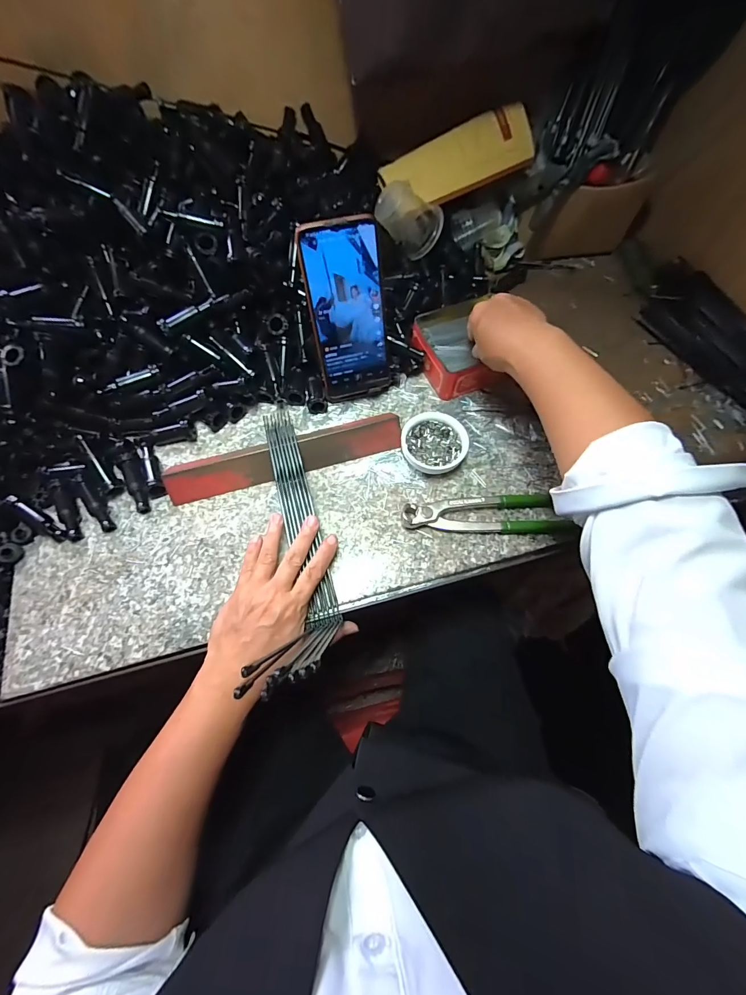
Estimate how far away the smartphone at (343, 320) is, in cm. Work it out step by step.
Edge pixels: (333, 219), (363, 396)
Real span across the line of sight ≈ 18.8 cm
Span in the image = √((363 - 333)² + (396 - 219)²) = 180 px
Focal length ≈ 370 px
Depth = focal length × real span / span in the image = 370 × 18.8 / 180 = 38.6 cm
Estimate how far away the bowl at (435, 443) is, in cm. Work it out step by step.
Edge pixels: (400, 443), (469, 443)
Real span across the line of sight ≈ 7.7 cm
Span in the image = 469 - 400 = 69 px
Depth = focal length × real span / span in the image = 370 × 7.7 / 69 = 41.3 cm
